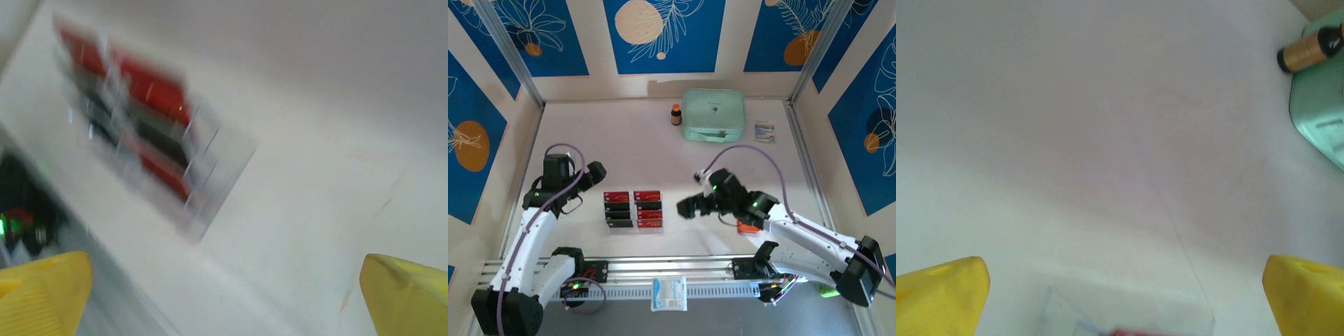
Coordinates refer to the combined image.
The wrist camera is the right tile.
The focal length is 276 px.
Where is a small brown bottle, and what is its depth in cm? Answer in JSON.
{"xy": [1309, 50], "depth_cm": 39.3}
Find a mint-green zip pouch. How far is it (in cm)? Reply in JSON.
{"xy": [1323, 118], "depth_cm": 39.6}
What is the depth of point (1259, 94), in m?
0.399
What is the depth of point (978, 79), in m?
0.221
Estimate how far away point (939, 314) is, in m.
0.071
